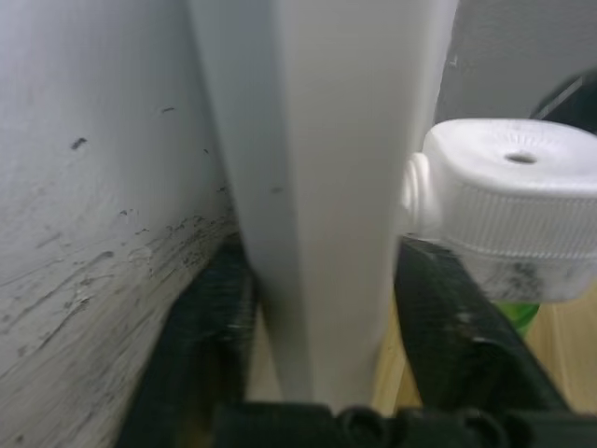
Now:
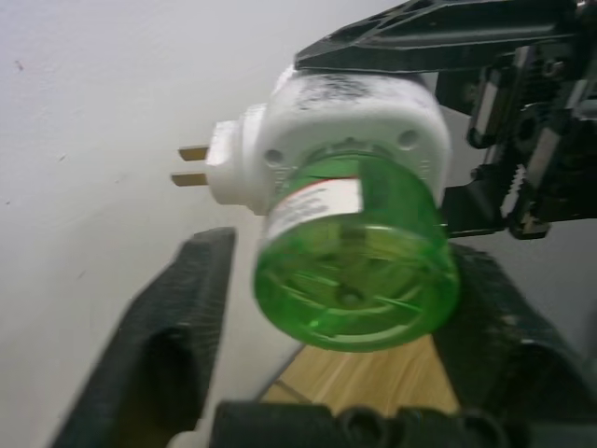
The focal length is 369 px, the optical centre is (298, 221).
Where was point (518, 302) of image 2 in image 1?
on the gripper
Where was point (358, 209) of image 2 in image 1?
out of view
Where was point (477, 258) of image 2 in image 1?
on the gripper
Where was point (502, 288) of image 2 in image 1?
on the gripper
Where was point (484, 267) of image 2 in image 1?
on the gripper
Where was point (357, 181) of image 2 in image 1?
out of view
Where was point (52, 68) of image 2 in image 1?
out of view
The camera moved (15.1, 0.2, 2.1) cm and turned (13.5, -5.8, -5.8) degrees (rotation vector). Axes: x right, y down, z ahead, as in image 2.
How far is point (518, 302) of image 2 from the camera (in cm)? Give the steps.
In image 1: it moves with the camera, so can't triangulate
Estimated depth ≈ 6.9 cm
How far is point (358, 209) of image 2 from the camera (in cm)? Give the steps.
In image 1: out of view, so can't triangulate
Estimated depth ≈ 7.2 cm
